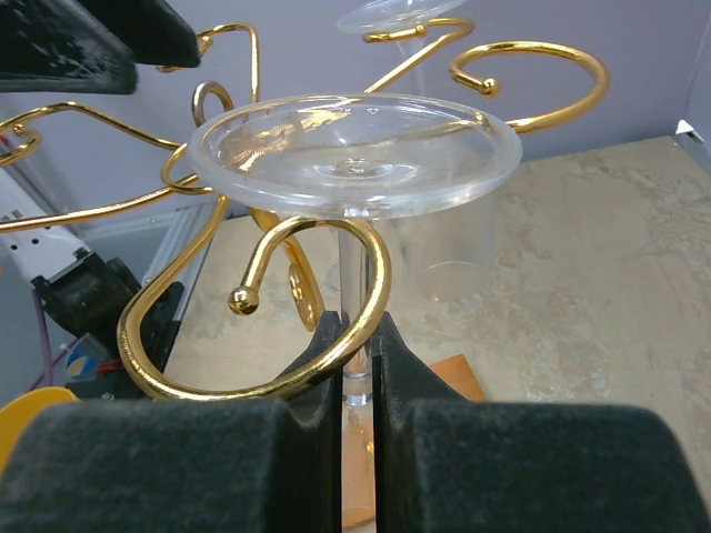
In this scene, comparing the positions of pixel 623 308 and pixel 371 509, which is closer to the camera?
pixel 371 509

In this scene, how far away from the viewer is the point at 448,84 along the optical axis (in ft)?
2.002

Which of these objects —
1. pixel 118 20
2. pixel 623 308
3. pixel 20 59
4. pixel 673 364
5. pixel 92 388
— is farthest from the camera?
pixel 92 388

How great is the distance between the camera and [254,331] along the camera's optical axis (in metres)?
0.542

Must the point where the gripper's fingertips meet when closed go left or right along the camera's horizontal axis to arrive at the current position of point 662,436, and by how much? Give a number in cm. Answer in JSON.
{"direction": "right", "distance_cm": 2.5}

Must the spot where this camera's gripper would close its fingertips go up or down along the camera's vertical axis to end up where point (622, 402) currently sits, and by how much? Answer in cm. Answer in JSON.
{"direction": "down", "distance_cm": 9.9}

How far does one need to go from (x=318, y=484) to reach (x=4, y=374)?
0.725 metres

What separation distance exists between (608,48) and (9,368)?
927 mm

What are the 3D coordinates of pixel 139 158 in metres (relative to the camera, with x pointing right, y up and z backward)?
(-0.366, 0.187, -0.709)

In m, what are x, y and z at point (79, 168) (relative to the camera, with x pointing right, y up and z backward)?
(-0.476, 0.175, -0.725)

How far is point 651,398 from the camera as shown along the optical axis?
37.6 cm

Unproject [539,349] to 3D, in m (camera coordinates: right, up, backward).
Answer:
(0.176, -0.077, -0.434)

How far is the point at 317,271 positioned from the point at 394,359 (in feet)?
1.637

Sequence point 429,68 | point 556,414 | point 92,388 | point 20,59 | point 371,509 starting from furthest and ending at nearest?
1. point 429,68
2. point 92,388
3. point 371,509
4. point 20,59
5. point 556,414

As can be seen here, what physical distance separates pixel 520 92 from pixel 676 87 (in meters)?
0.224

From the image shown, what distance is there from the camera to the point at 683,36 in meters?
0.570

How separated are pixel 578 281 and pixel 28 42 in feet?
1.622

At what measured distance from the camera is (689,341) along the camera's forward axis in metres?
0.403

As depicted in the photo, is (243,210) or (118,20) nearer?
(118,20)

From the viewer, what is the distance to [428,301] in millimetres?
510

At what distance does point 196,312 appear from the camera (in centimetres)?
59.4

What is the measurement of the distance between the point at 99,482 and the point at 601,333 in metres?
0.475

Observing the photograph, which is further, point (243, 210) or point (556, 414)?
point (243, 210)

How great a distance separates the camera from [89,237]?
794 millimetres

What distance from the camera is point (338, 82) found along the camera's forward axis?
610mm

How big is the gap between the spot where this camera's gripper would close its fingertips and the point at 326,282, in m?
0.426

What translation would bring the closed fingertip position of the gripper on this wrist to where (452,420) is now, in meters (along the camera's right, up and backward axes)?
(0.008, 0.004, 0.116)
